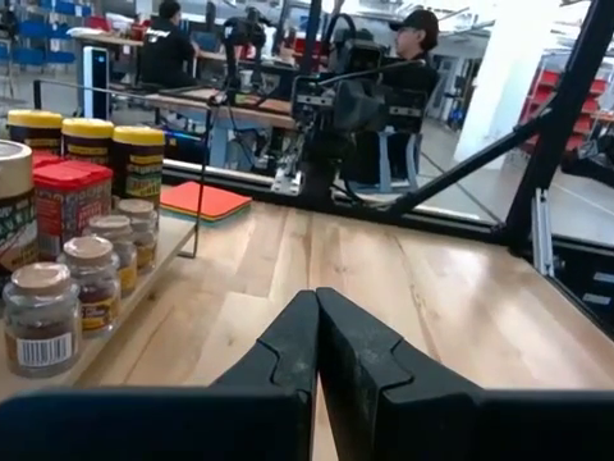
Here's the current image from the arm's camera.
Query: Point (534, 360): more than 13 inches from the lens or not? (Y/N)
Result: Y
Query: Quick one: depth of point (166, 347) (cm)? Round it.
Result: 34 centimeters
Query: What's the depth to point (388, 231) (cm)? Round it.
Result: 72 centimeters
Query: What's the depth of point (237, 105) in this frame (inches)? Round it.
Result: 83 inches
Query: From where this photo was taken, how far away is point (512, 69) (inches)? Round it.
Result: 159 inches
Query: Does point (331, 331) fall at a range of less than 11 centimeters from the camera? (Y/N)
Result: Y
